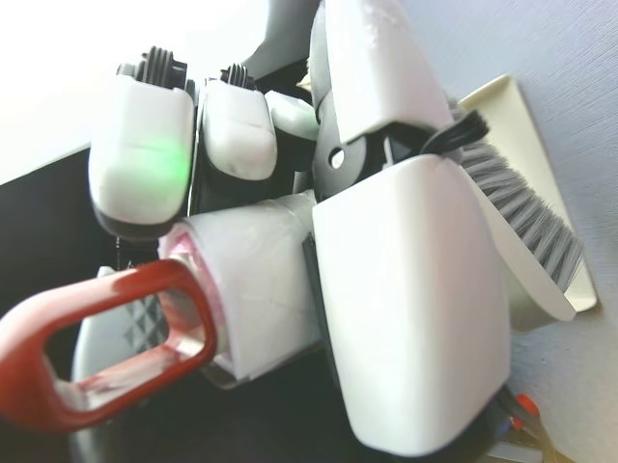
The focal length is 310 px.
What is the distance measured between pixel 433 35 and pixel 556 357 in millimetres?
318

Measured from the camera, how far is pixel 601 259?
20.2cm

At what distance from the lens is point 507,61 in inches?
7.89

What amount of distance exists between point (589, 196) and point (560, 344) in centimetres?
15.8

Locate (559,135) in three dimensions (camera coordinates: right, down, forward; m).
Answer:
(0.160, -0.068, 0.191)

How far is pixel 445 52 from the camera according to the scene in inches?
9.69

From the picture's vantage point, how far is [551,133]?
194mm

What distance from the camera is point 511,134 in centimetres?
22.3

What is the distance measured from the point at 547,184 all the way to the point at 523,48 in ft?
0.306

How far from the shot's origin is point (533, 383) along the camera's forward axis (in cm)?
33.9

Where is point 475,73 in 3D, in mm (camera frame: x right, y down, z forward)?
(125, -127, 228)

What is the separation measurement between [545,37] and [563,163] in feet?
0.259

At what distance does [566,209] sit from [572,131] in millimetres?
56

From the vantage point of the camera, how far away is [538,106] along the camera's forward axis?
194mm

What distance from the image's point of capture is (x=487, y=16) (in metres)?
0.200

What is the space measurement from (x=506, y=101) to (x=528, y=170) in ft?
0.174

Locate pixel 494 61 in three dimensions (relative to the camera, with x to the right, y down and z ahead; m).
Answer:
(0.129, -0.127, 0.209)

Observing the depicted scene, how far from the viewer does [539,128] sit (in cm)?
20.1
